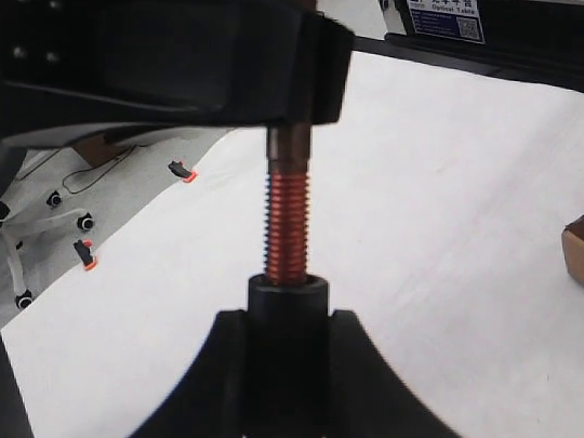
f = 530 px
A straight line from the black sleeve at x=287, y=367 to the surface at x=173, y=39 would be 6.6cm long.
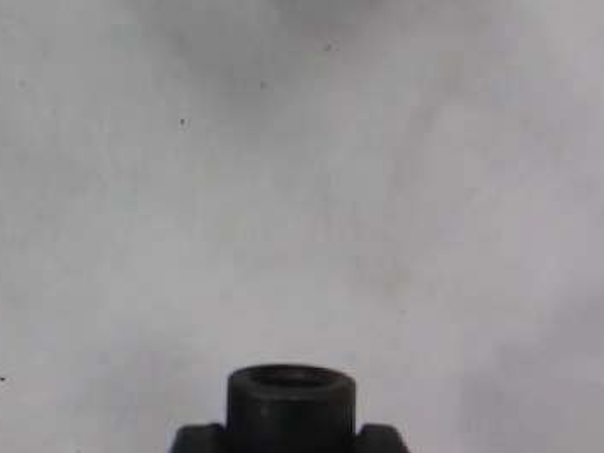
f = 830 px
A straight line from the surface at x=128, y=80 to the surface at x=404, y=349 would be 13.7cm long.
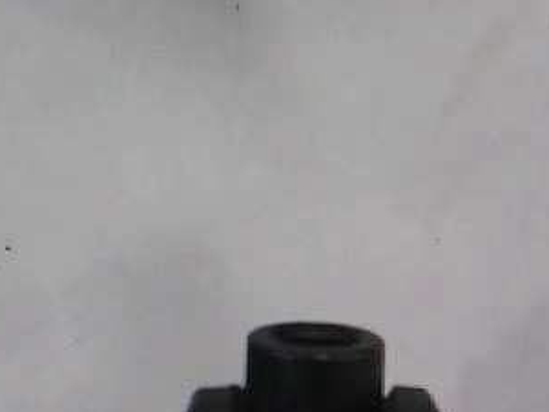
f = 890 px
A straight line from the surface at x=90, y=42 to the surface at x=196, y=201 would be 6.2cm long.
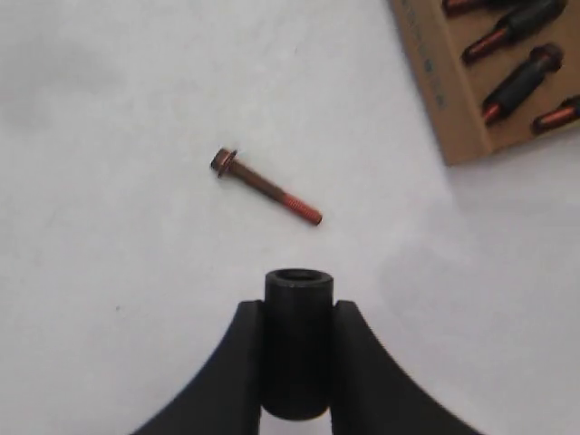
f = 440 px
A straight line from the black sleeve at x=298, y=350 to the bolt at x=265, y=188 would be 17.3cm long.
